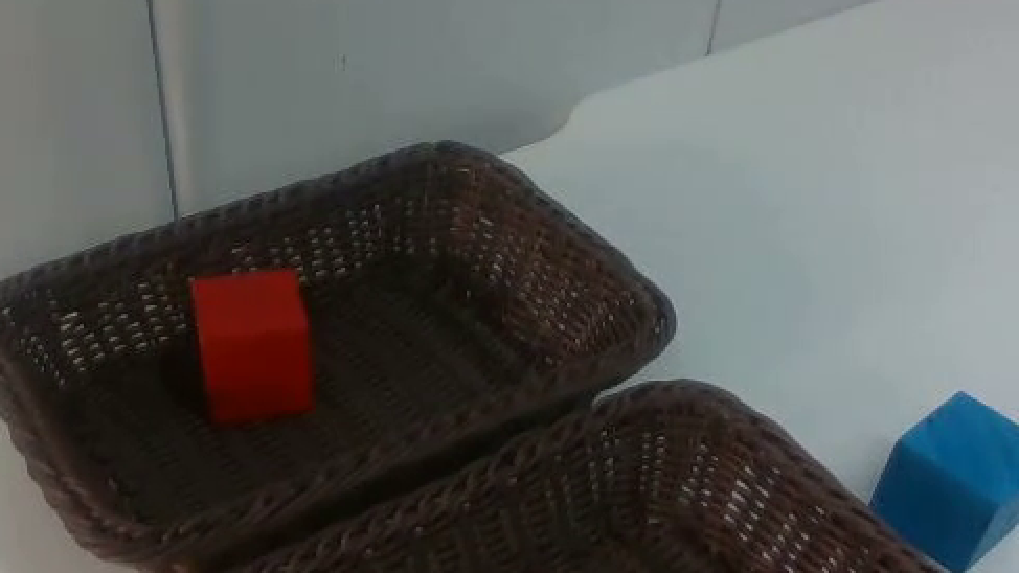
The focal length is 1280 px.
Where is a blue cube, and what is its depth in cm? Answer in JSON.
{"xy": [946, 492], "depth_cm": 54.8}
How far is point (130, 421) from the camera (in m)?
0.606
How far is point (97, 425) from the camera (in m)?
0.603
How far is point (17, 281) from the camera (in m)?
0.599
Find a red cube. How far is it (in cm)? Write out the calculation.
Location: (250, 314)
Endpoints: (244, 273), (265, 418)
Span in pixels = √((265 − 244)² + (418 − 273)²) = 147 px
Real span ≈ 6.8 cm
Depth = focal length × real span / span in pixels = 1280 × 6.8 / 147 = 59.2 cm
